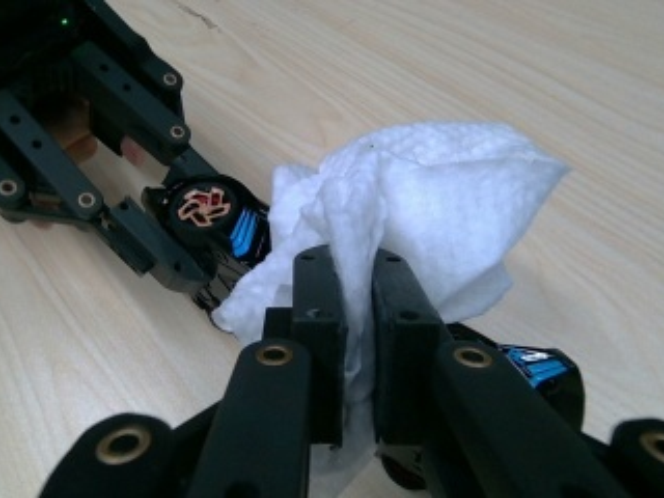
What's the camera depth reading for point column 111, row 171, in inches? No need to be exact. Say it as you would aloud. nine inches
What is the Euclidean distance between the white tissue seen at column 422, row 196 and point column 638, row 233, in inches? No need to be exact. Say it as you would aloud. six inches
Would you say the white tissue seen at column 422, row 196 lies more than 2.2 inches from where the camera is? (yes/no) yes
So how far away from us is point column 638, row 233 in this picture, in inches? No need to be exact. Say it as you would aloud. eight inches
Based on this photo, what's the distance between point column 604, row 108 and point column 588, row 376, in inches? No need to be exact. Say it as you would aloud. six inches
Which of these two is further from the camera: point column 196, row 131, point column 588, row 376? point column 196, row 131
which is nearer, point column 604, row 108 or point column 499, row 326 point column 499, row 326
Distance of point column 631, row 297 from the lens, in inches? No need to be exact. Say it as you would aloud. eight inches
